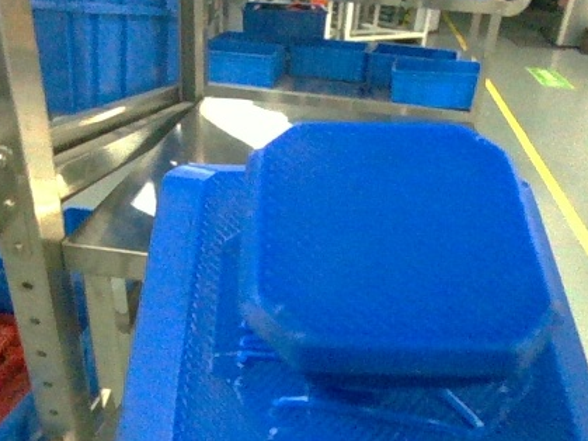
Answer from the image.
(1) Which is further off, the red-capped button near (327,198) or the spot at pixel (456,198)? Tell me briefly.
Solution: I can't find the red-capped button in this picture.
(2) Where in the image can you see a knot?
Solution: I can't tell, because I don't see any knot.
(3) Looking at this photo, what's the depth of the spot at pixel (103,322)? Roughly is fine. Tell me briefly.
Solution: Seen from the camera, the spot at pixel (103,322) lies at a depth of 70 cm.
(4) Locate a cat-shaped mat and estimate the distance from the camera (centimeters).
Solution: I don't see the cat-shaped mat anywhere in the frame.
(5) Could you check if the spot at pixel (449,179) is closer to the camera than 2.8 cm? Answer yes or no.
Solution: no
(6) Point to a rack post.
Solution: (6,173)
